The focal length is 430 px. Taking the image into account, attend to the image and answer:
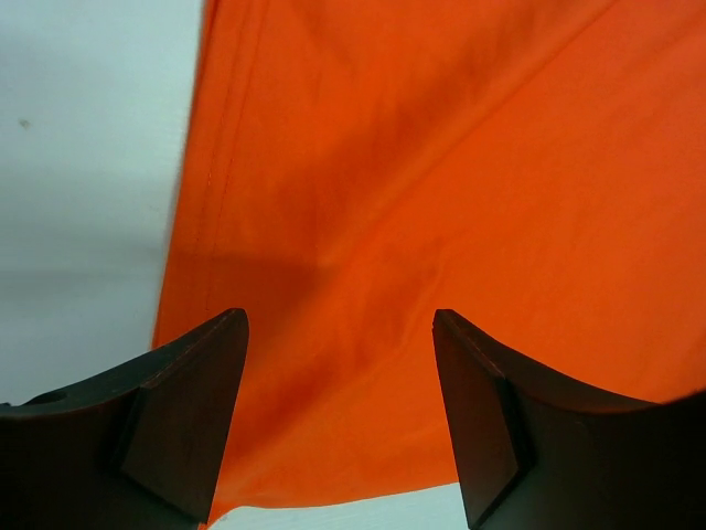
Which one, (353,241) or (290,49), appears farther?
(353,241)

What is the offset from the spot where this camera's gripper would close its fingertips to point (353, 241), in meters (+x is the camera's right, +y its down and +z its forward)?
(0.005, -0.030, 0.048)

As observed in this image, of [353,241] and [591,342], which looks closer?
[353,241]

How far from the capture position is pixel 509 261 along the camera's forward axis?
0.780ft

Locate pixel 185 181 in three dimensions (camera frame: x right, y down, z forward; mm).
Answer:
(-65, -34, 164)

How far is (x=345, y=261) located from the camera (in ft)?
0.66

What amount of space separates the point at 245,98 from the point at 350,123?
45 mm

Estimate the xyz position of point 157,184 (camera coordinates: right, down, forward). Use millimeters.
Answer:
(-74, -32, 160)

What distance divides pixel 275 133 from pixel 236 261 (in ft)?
0.18

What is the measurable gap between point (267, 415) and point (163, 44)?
159 millimetres

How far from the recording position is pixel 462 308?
23.5 cm

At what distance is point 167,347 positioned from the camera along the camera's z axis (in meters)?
0.11

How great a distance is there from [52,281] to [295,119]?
0.11m

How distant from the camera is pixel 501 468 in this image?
0.08m

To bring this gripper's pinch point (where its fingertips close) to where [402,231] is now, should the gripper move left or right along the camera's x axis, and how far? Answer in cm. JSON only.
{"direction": "right", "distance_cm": 2.8}

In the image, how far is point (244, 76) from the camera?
16.2 centimetres

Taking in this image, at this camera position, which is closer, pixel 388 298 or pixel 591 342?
pixel 388 298

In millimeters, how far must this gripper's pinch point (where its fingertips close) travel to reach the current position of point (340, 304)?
56

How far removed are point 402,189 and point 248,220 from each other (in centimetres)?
7.1

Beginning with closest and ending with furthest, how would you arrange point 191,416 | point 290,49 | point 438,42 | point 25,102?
1. point 191,416
2. point 25,102
3. point 290,49
4. point 438,42

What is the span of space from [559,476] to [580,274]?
234 mm

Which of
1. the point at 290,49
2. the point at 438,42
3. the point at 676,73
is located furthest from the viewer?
the point at 676,73

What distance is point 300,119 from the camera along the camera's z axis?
17.7 centimetres

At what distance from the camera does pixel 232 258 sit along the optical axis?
179 millimetres

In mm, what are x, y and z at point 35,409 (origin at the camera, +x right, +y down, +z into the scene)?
(-50, 22, 67)

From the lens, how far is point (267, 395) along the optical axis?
0.665 ft

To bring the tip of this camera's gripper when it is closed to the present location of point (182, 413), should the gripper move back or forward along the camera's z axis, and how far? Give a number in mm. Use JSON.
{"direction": "back", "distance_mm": 53}
